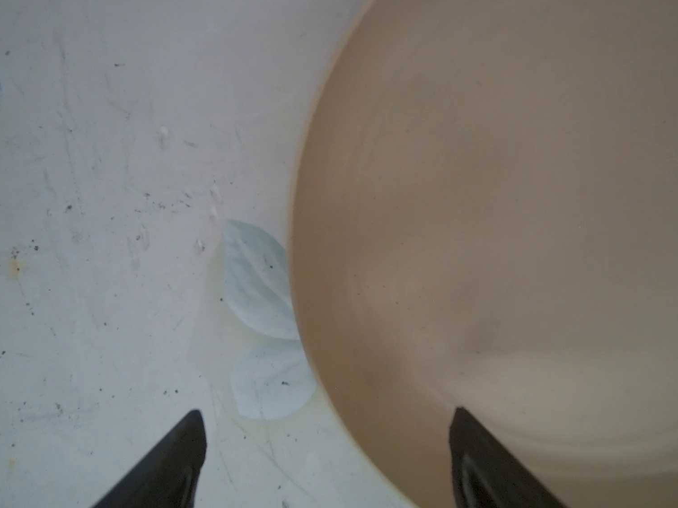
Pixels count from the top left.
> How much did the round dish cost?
The photo doesn't show what the dish cost, so I can't tell.
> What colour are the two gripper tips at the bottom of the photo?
The gripper tips are black.
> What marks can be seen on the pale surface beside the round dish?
It has small dark specks, scratches and a pale blue leaf or petal design.
> Tell the distance of the fingers tips to the cream plate seen at (534, 203). Report lengths in cm.
10.2
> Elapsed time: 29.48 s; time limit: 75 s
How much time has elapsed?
29.48 s
